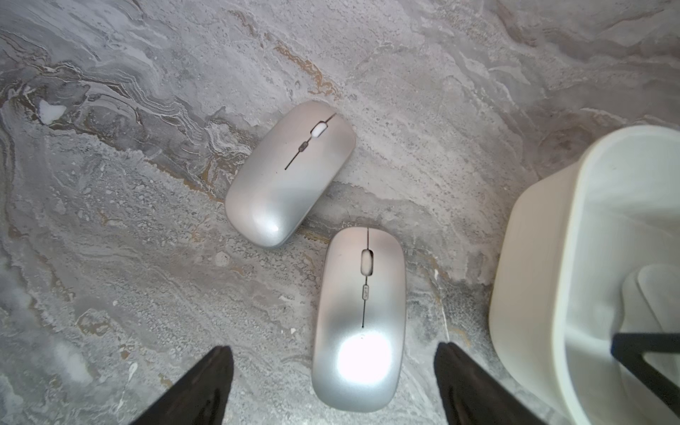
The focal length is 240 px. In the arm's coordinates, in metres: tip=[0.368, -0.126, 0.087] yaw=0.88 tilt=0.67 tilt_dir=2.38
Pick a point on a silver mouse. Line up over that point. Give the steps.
Silver mouse: at (360, 316)
Spot straight below the gripper: (329, 322)
Gap right in the picture ≈ 0.020 m
Gap up in the picture ≈ 0.005 m
Picture right, in the arm's axes = (cos(yaw), sin(yaw)) = (cos(0.88), sin(0.88)) = (0.637, 0.771)
Picture up, in the arm's axes = (-sin(yaw), cos(yaw)) = (-0.771, 0.637)
Move = gap right × picture right + gap up × picture up = 0.020 × (0.637, 0.771) + 0.005 × (-0.771, 0.637) = (0.009, 0.019) m
New position = tip + move = (0.368, -0.126) + (0.009, 0.019) = (0.377, -0.107) m
Distance to move = √(0.009² + 0.019²) = 0.021 m
Already lined up (within 0.02 m)? 0.021 ≥ 0.02, so no
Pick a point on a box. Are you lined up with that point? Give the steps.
Box: at (533, 293)
Spot straight below the gripper: (329, 322)
Gap right in the picture ≈ 0.102 m
Gap up in the picture ≈ 0.019 m
Picture right, in the arm's axes = (cos(yaw), sin(yaw)) = (cos(0.88), sin(0.88)) = (0.637, 0.771)
Picture up, in the arm's axes = (-sin(yaw), cos(yaw)) = (-0.771, 0.637)
Move = gap right × picture right + gap up × picture up = 0.102 × (0.637, 0.771) + 0.019 × (-0.771, 0.637) = (0.050, 0.091) m
New position = tip + move = (0.368, -0.126) + (0.050, 0.091) = (0.418, -0.035) m
Distance to move = √(0.050² + 0.091²) = 0.104 m
Lined up (within 0.02 m)? 0.104 ≥ 0.02, so no
